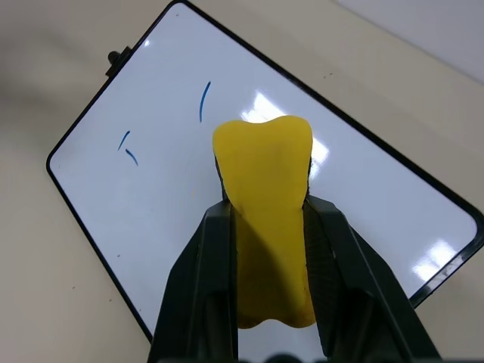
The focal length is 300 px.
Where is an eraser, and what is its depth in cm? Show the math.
Location: (265, 219)
Endpoints: (262, 122), (266, 319)
Apparent size = √((266 − 262)² + (319 − 122)²) = 197 px
True size ≈ 6.3 cm
Distance from the camera = focal length × true size ÷ apparent size = 300 × 6.3 ÷ 197 = 9.6 cm
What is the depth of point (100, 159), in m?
0.258
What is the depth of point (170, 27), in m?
0.251
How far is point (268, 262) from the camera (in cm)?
9.1
